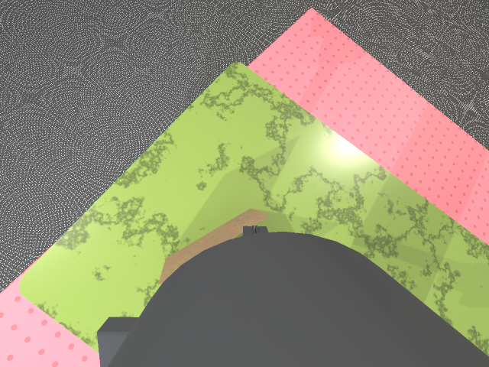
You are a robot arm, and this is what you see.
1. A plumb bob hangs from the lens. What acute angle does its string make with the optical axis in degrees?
16
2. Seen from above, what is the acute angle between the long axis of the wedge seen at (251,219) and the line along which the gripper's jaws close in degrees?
31
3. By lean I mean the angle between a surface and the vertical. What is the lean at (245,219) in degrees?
14
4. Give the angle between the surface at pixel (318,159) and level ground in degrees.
0
